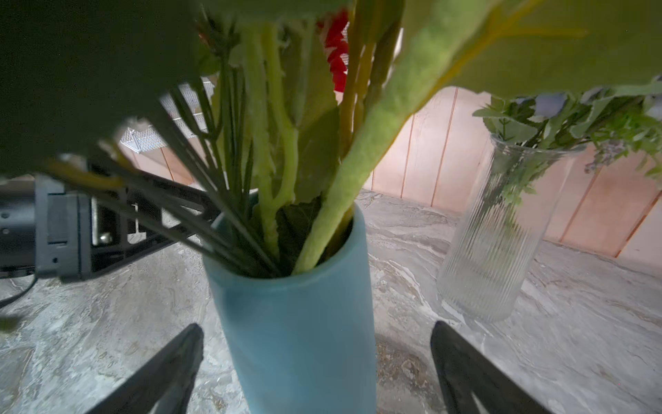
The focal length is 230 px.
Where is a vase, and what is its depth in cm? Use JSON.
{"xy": [518, 186], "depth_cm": 21.9}
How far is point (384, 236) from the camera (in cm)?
42.2
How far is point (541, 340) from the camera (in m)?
0.259
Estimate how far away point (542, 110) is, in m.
0.172
